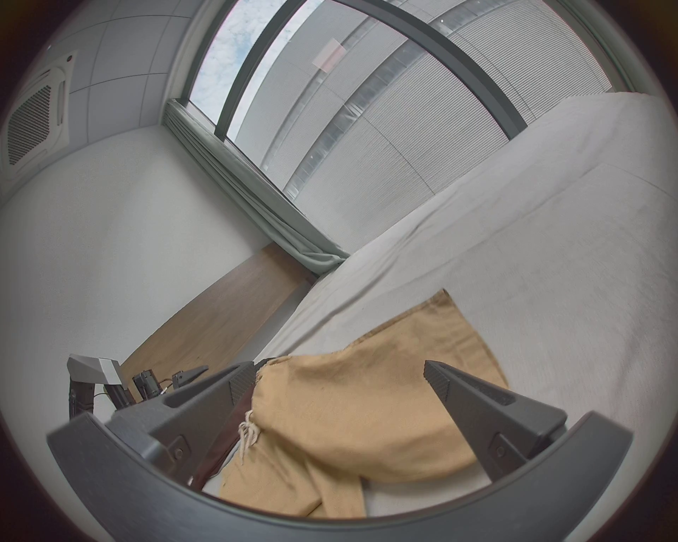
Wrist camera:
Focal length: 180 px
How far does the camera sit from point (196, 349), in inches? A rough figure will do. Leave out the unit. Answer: 30
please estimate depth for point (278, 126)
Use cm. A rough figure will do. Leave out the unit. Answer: 103
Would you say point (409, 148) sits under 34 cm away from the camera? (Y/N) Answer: N
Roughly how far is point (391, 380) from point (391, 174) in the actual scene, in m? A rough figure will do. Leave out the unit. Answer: 1.02
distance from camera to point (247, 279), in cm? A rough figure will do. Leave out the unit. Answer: 113
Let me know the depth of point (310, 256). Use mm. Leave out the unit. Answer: 1266
